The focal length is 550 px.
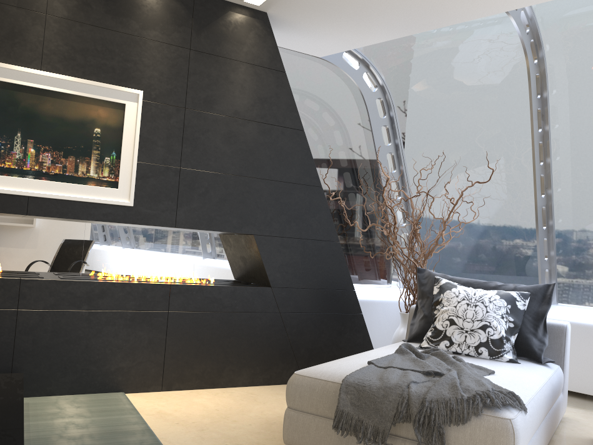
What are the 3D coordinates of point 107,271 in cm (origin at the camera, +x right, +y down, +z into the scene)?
(-134, 35, 390)

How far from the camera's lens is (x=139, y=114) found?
12.5ft

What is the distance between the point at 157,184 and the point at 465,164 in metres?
3.21

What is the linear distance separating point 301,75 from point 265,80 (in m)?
1.31

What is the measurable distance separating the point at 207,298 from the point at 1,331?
135cm

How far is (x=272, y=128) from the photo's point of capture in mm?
4344

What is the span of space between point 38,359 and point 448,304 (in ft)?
8.93

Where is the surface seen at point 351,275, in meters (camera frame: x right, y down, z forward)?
(0.58, 0.55, 5.82)

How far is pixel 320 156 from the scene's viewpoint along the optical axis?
222 inches

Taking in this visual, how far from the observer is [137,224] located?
12.6ft

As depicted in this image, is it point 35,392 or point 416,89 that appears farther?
point 416,89

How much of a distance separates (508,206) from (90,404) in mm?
4099

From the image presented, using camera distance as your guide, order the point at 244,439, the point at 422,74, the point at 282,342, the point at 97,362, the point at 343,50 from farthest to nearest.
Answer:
the point at 422,74, the point at 343,50, the point at 282,342, the point at 97,362, the point at 244,439

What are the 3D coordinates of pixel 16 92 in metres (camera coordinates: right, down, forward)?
(-1.76, -0.82, 3.47)

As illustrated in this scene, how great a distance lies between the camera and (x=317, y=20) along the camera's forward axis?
4.42m

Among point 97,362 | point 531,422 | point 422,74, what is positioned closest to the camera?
point 531,422

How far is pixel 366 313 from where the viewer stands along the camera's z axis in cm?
549

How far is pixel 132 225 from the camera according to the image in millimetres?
4179

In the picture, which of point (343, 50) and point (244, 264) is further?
point (343, 50)

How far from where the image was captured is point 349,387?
269 cm

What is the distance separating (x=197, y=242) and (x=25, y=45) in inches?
72.4

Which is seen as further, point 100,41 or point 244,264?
point 244,264

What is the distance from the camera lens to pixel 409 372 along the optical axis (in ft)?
9.25
